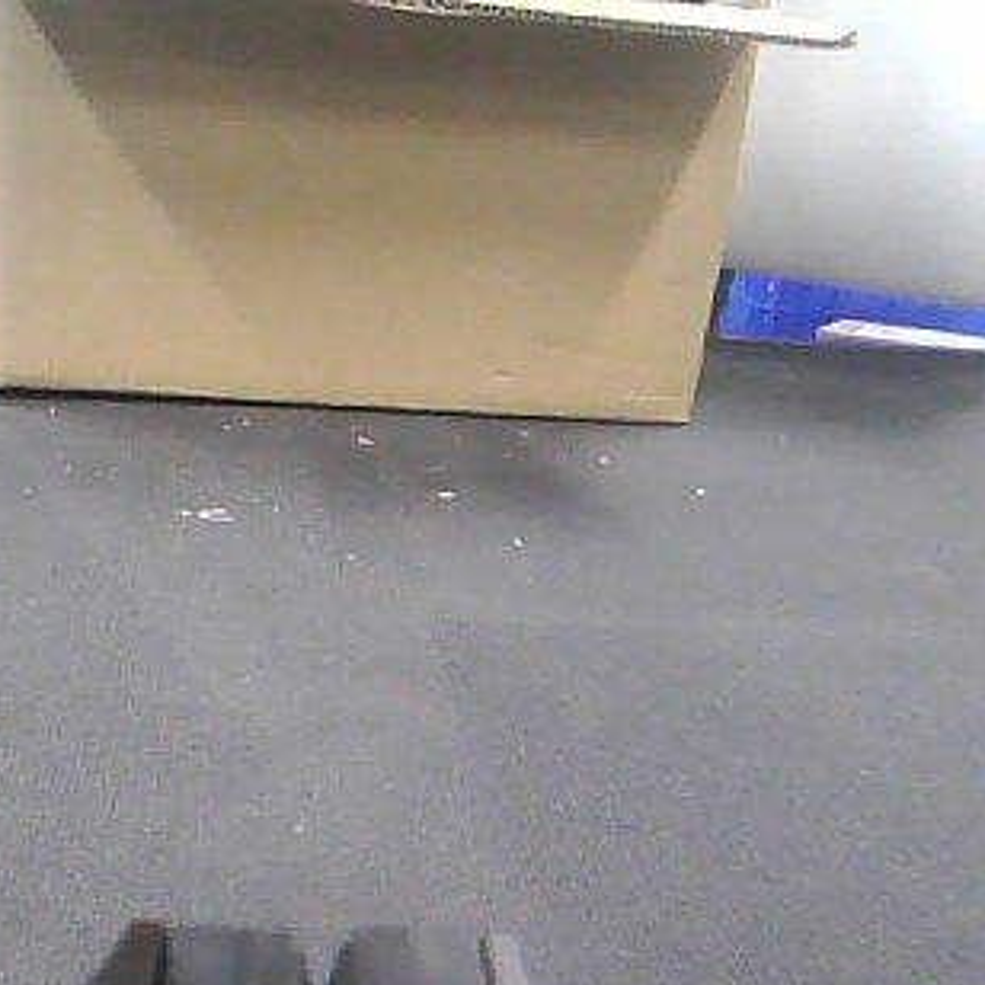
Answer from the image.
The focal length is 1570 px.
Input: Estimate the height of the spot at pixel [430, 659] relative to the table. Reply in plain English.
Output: Its height is 0.0 cm.
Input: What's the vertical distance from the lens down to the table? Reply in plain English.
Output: It's 21.3 cm up.
